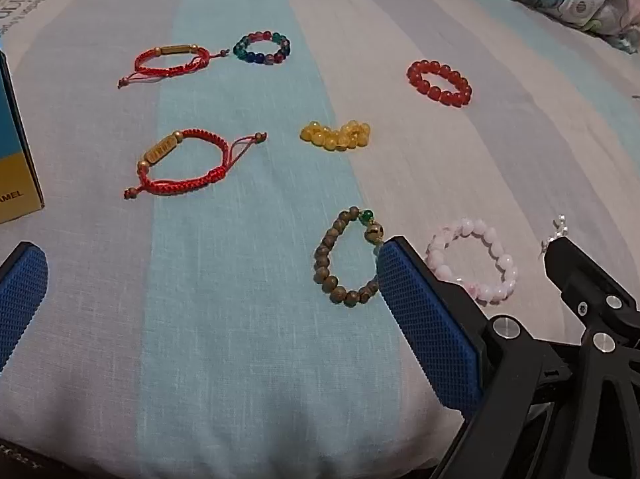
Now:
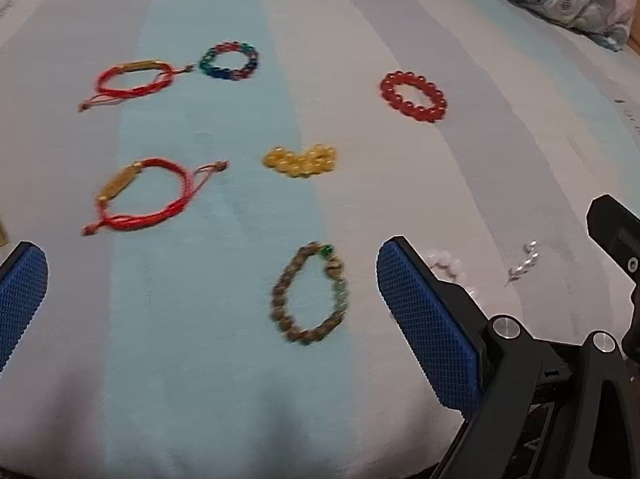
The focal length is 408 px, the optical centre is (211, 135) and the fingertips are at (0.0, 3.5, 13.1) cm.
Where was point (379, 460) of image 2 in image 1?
[423, 434]
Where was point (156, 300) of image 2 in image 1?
[197, 262]
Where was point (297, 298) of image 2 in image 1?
[340, 260]
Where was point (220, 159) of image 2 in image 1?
[259, 131]
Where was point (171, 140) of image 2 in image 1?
[209, 115]
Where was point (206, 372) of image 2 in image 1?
[249, 336]
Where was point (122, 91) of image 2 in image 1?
[161, 70]
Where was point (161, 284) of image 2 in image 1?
[203, 247]
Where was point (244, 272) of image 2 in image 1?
[286, 236]
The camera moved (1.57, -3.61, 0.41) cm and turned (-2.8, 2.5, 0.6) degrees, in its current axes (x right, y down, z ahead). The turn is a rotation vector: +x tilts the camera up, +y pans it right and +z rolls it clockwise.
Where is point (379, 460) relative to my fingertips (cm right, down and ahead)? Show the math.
Match in image 1: (423, 434)
Lens distortion: too large to triangulate
Depth ≈ 16.1 cm
Right of the camera ≈ 9.5 cm
Down from the camera ≈ 18.4 cm
Offset = (right, down, depth) - fingertips = (9.5, 18.4, 16.1) - (0.0, 3.5, 13.1) = (9.5, 14.9, 3.0) cm
Between the fingers? no
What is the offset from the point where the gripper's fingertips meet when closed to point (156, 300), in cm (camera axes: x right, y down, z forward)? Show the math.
Match in image 1: (197, 262)
Lens distortion: too large to triangulate
Depth ≈ 23.0 cm
Right of the camera ≈ -3.3 cm
Down from the camera ≈ 10.0 cm
Offset = (right, down, depth) - fingertips = (-3.3, 10.0, 23.0) - (0.0, 3.5, 13.1) = (-3.3, 6.5, 9.9) cm
Between the fingers? no
